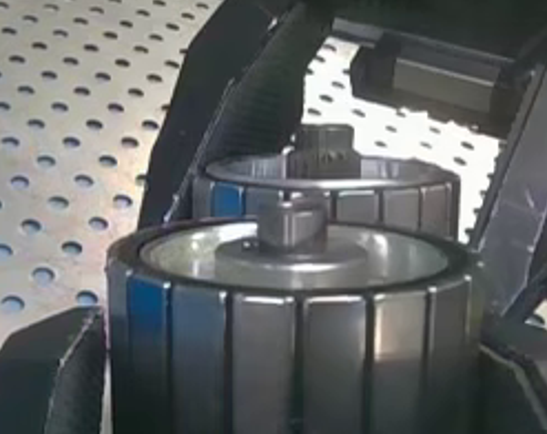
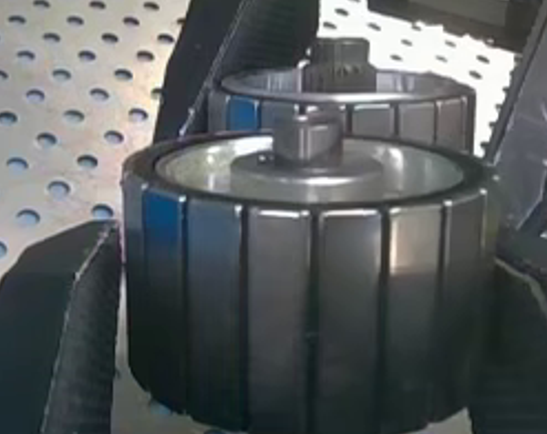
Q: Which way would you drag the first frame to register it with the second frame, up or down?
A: up
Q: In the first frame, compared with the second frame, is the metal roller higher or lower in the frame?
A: lower
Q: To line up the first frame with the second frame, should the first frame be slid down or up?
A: up
